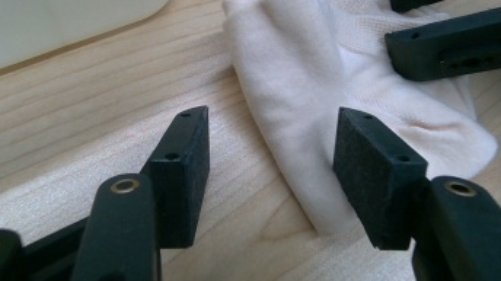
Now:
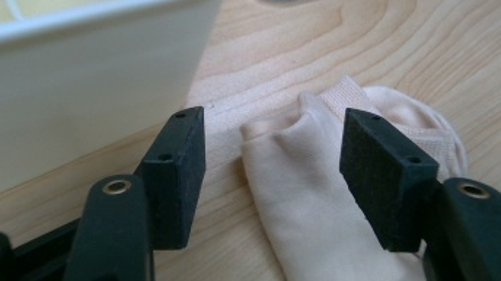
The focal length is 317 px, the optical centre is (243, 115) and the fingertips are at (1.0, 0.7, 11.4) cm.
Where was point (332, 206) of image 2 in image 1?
[324, 87]
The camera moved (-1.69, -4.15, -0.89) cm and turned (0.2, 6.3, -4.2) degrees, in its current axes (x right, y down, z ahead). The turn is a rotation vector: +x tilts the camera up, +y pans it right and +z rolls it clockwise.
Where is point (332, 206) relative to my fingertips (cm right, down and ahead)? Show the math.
Match in image 1: (324, 87)
Lens distortion: small
Without the rotation = (324, 87) rotated by (-0.2, -6.3, 4.2) degrees = (289, 93)
Disparity in y = 93 - 206 = -113 px
Pixels from centre = 93 - 115 = -22 px
Depth = (focal length * move down - pixels from centre * move ahead) / disparity = (317 * (-4.15) - (-22) * (-0.89)) / (-113) = (-1315.55 - 19.58) / (-113) = -1335.13 / (-113) = 11.8 cm
Right of the camera = (x - centre x) * depth / focal length = (332 - 243) * 11.8 / 317 = 3.3 cm
Down from the camera = (y - centre y) * depth / focal length = (206 - 115) * 11.8 / 317 = 3.4 cm
Offset = (right, down, depth) - fingertips = (3.3, 3.4, 11.8) - (1.0, 0.7, 11.4) = (2.3, 2.7, 0.4) cm
Between the fingers? no
